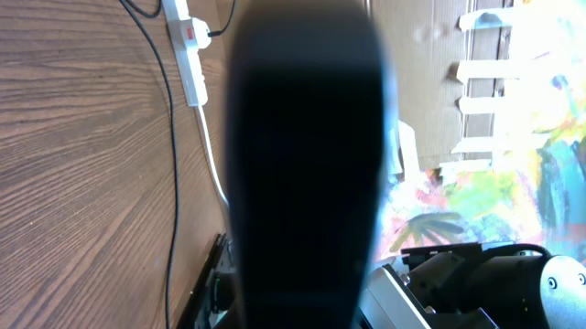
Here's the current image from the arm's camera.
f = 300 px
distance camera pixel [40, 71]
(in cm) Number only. 25.0
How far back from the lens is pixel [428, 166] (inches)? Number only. 42.5
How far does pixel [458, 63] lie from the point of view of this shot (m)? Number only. 0.937
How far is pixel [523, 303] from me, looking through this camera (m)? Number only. 0.178
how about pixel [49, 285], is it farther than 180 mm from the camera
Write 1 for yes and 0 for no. 1
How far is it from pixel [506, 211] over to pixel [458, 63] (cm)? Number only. 61.9
